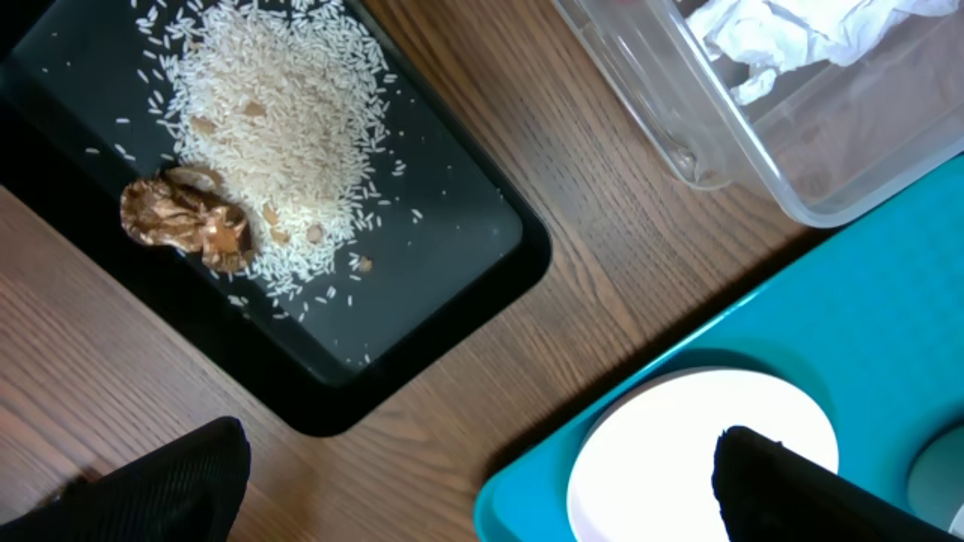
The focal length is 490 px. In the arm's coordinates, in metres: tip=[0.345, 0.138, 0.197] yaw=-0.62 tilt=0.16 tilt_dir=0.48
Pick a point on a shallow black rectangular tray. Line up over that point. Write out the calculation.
Shallow black rectangular tray: pixel (451, 258)
Spot straight below the gripper: (458, 223)
Error right in the picture ≈ -0.004 m
Error up in the picture ≈ -0.022 m
Picture right, in the arm's axes = (cos(yaw), sin(yaw)) = (cos(-0.62), sin(-0.62)) = (0.814, -0.581)
Picture up, in the arm's axes = (-sin(yaw), cos(yaw)) = (0.581, 0.814)
Move = error right × picture right + error up × picture up = -0.004 × (0.814, -0.581) + (-0.022) × (0.581, 0.814) = (-0.016, -0.016) m
Goal = tip + move = (0.345, 0.138) + (-0.016, -0.016) = (0.329, 0.122) m
Distance to move = √((-0.016)² + (-0.016)²) = 0.023 m
Lined up before the move (within 0.02 m)? 0.023 ≥ 0.02, so no
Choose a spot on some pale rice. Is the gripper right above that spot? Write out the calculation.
Pale rice: pixel (279, 122)
Spot straight below the gripper: (458, 223)
Error right in the picture ≈ -0.095 m
Error up in the picture ≈ 0.056 m
Picture right, in the arm's axes = (cos(yaw), sin(yaw)) = (cos(-0.62), sin(-0.62)) = (0.814, -0.581)
Picture up, in the arm's axes = (-sin(yaw), cos(yaw)) = (0.581, 0.814)
Move = error right × picture right + error up × picture up = -0.095 × (0.814, -0.581) + 0.056 × (0.581, 0.814) = (-0.045, 0.101) m
Goal = tip + move = (0.345, 0.138) + (-0.045, 0.101) = (0.300, 0.239) m
Distance to move = √((-0.045)² + 0.101²) = 0.111 m
Lined up (within 0.02 m)? 0.111 ≥ 0.02, so no
